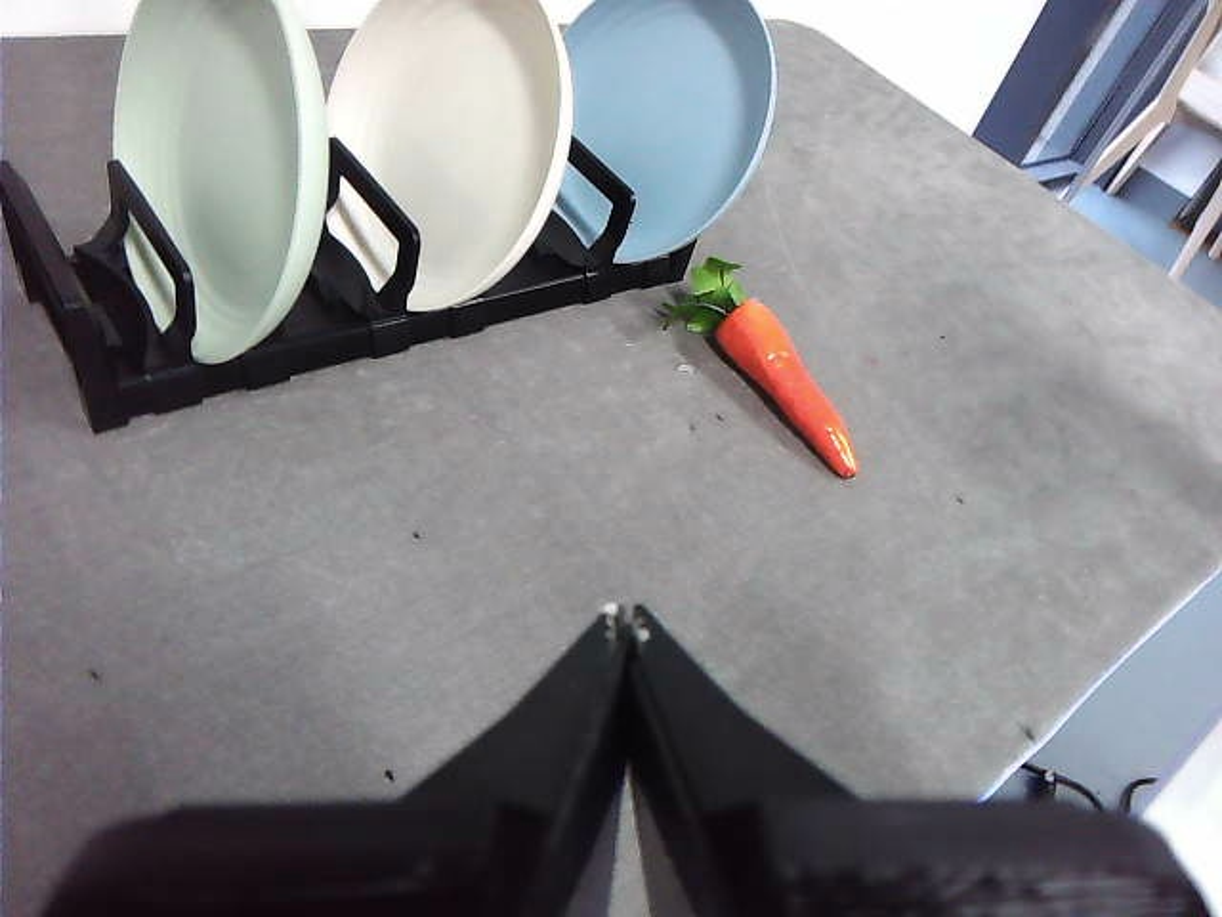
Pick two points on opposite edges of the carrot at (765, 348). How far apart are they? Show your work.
Physical size ~ 14.6 cm
Endpoints: (693, 280), (845, 425)
Apparent size = sqrt((845 - 693)**2 + (425 - 280)**2) = 210 px
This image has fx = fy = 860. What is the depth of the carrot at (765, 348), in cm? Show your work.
Depth = focal length * physical size / apparent size = 860 * 14.6 / 210 = 59.8 cm
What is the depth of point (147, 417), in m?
0.440
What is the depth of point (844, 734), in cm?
42.4
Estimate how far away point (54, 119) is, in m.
0.581
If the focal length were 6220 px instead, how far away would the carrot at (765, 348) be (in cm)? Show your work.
Depth = focal length * physical size / apparent size = 6220 * 14.6 / 210 = 432.4 cm
